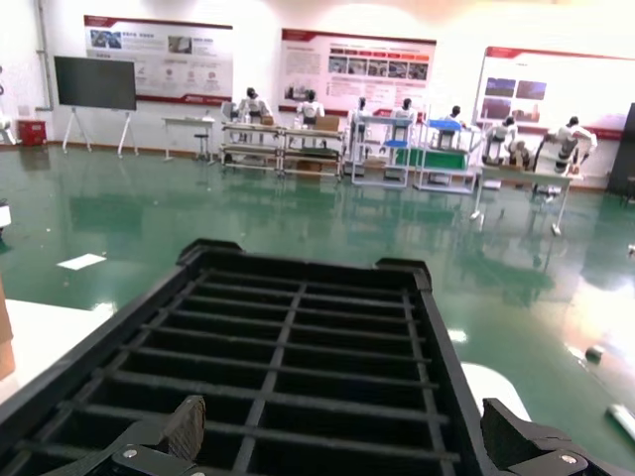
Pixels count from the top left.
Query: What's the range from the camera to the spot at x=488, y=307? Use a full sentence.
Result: Along the camera's viewing axis, the spot at x=488, y=307 is 2.54 metres out.
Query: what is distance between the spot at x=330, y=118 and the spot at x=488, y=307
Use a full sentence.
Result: A straight line from the spot at x=330, y=118 to the spot at x=488, y=307 would be 4.11 metres long.
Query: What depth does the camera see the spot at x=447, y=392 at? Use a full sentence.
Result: In this image, the depth of the spot at x=447, y=392 is roughly 0.33 metres.
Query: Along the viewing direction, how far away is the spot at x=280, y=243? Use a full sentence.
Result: The camera is separated from the spot at x=280, y=243 by 3.24 metres.
